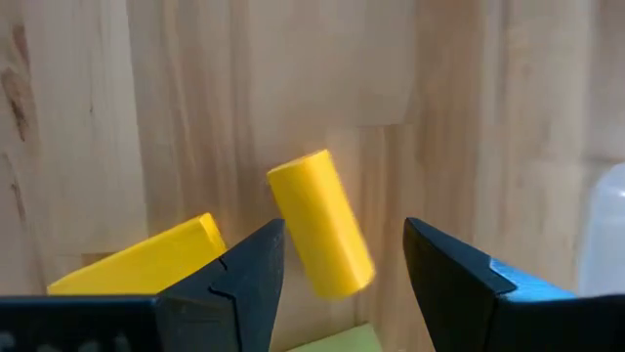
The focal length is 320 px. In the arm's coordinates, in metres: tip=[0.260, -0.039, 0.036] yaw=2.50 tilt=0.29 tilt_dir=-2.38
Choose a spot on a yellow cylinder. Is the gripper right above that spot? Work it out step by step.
Yellow cylinder: pixel (321, 238)
Going straight down, the gripper lands at: (343, 219)
Offset right in the image: about -0.008 m
Offset up in the image: about -0.007 m
Image right, in the arm's axes = (cos(yaw), sin(yaw)) = (cos(2.50), sin(2.50)) = (-0.801, 0.598)
Image up, in the arm's axes = (-sin(yaw), cos(yaw)) = (-0.598, -0.801)
Move = offset right * image right + offset up * image up = -0.008 * (-0.801, 0.598) + (-0.007) * (-0.598, -0.801) = (0.011, 0.001) m
Goal = tip + move = (0.260, -0.039) + (0.011, 0.001) = (0.271, -0.038) m
Distance to move = sqrt(0.011^2 + 0.001^2) = 0.011 m
Lined up (within 0.02 m)? 0.011 < 0.02, so yes
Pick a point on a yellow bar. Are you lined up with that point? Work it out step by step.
Yellow bar: pixel (142, 258)
Going straight down, the gripper lands at: (343, 219)
Offset right in the image: about -0.090 m
Offset up in the image: about -0.022 m
Image right, in the arm's axes = (cos(yaw), sin(yaw)) = (cos(2.50), sin(2.50)) = (-0.801, 0.598)
Image up, in the arm's axes = (-sin(yaw), cos(yaw)) = (-0.598, -0.801)
Move = offset right * image right + offset up * image up = -0.090 * (-0.801, 0.598) + (-0.022) * (-0.598, -0.801) = (0.085, -0.036) m
Goal = tip + move = (0.260, -0.039) + (0.085, -0.036) = (0.345, -0.075) m
Distance to move = sqrt(0.085^2 + (-0.036)^2) = 0.092 m
Lined up (within 0.02 m)? 0.092 >= 0.02, so no
